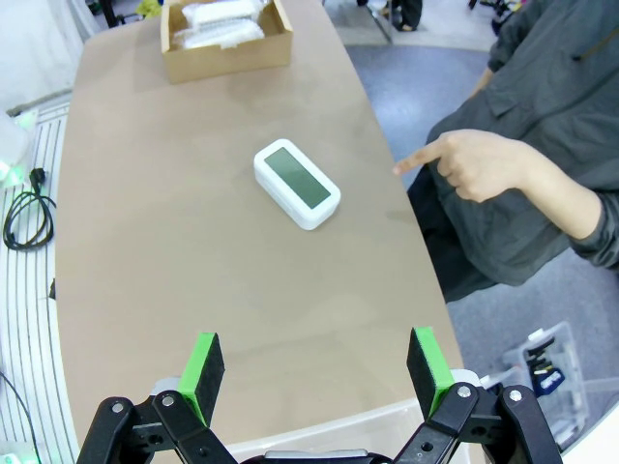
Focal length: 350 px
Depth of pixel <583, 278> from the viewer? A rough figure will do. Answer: about 1.6 metres
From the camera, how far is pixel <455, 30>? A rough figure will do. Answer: about 2.2 metres
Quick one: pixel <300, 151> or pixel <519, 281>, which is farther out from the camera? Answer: pixel <519, 281>
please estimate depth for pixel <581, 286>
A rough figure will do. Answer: about 1.6 metres
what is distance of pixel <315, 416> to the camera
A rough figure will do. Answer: about 0.4 metres
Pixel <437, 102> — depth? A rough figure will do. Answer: about 1.9 metres
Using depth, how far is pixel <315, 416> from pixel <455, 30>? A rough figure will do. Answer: about 2.8 metres
